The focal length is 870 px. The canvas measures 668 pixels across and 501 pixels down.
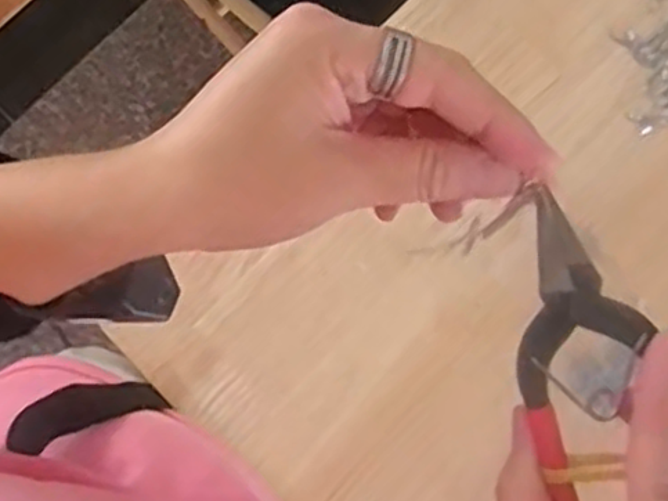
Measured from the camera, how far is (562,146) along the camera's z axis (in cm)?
64.3

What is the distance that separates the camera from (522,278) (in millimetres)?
625

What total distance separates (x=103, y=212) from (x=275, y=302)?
360mm

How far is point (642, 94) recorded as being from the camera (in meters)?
0.652

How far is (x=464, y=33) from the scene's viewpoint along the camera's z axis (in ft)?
2.146

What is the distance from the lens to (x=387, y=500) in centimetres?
60.5

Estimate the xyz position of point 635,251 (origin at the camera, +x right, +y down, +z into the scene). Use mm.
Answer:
(210, -2, 634)

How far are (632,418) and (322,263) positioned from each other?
1.241 feet

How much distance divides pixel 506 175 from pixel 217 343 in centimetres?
39.1

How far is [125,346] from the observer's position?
2.000 ft

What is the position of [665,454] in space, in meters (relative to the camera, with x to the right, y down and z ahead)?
(0.090, 0.055, 0.256)

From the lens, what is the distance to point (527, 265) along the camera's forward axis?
24.61 inches

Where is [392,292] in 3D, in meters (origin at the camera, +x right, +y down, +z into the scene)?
(0.039, 0.028, 0.625)

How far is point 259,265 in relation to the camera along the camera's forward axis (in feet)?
2.058

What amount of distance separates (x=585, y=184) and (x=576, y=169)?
0.013m

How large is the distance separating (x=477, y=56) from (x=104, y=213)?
17.48 inches

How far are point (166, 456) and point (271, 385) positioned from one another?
0.501 ft

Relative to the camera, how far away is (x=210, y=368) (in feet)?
2.022
